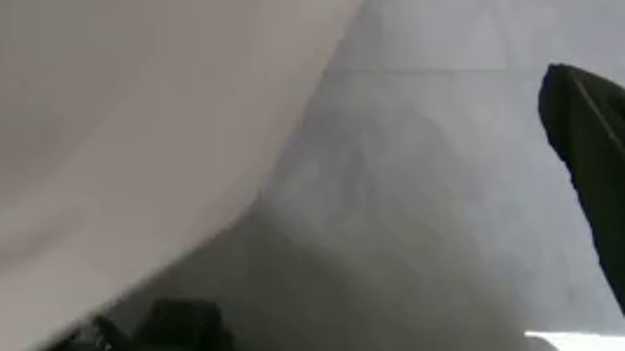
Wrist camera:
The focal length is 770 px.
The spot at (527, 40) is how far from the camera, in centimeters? The camera is 68.8 cm from the spot at (527, 40).
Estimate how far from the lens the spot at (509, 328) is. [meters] Close to 0.707 m.
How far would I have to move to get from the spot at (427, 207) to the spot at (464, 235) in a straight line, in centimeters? Straight line: 4.0 cm.
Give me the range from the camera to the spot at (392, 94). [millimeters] Close to 706 mm.
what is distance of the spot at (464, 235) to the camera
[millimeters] Around 705 mm.
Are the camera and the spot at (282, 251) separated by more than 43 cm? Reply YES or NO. YES
